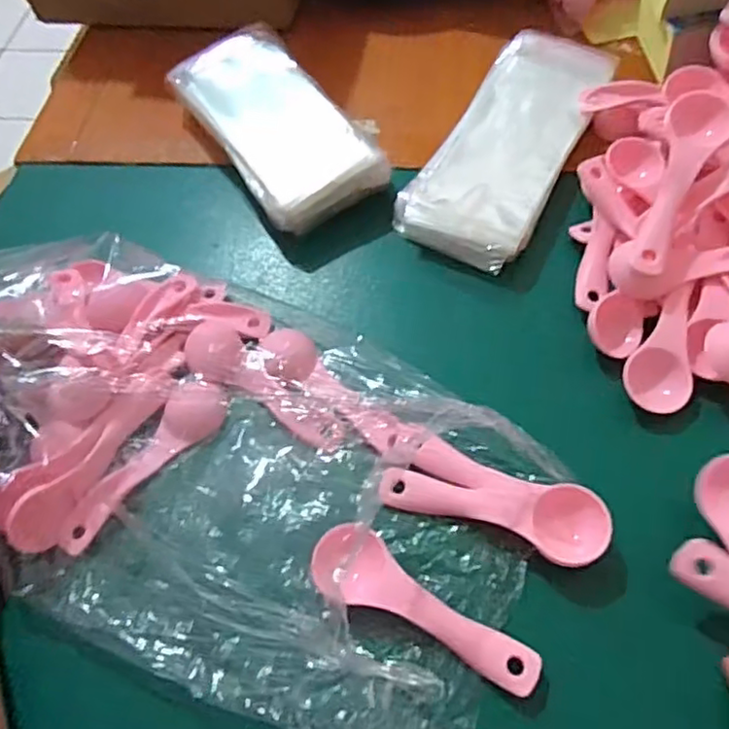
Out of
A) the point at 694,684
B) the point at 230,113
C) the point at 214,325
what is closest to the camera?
the point at 694,684

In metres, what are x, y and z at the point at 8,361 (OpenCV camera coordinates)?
(-0.196, -0.003, 0.357)

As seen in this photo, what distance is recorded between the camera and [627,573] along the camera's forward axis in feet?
1.05

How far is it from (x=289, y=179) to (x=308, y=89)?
0.08 meters

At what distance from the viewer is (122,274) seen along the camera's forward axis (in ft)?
1.30

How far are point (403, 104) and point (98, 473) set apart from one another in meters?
0.34

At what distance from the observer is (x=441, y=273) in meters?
0.41

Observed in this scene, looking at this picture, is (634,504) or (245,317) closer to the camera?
(634,504)

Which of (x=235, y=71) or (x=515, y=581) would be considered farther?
(x=235, y=71)

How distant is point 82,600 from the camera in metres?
0.34

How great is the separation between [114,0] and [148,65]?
2.60 inches

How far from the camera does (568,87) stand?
0.44 meters

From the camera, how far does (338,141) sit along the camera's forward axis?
1.377 feet

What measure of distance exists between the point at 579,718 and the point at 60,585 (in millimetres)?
259

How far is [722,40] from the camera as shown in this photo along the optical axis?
1.240 ft

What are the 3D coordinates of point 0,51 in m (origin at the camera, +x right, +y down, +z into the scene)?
(-1.127, -0.972, 1.928)

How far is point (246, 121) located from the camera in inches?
17.18

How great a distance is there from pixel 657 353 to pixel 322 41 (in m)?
0.38

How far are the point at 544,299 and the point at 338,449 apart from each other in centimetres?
15.6

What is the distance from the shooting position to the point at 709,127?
35.6 cm

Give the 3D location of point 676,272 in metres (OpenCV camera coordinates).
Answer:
(0.182, -0.054, 0.370)

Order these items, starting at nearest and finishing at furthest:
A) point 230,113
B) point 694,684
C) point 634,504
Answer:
point 694,684
point 634,504
point 230,113

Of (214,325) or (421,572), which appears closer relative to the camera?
(421,572)
